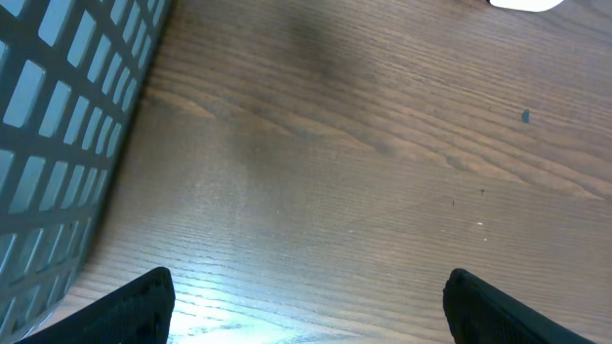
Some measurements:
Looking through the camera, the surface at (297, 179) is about 30.9 cm away.
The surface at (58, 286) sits 21.1 cm from the camera.
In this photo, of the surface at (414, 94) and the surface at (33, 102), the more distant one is the surface at (414, 94).
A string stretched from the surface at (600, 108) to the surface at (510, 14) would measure 16.1 cm.
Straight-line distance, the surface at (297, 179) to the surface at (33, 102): 21.0 cm.
